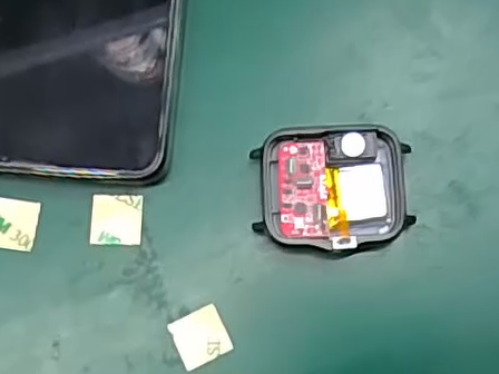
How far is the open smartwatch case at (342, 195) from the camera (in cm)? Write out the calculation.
Endpoints: (248, 153), (411, 152)
Real size ~ 5.1 cm
Size in pixels = sqrt((411 - 248)**2 + (153 - 152)**2) = 163 px
Focal length ~ 690 px
Distance from the camera = focal length * real size / size in pixels = 690 * 5.1 / 163 = 21.6 cm
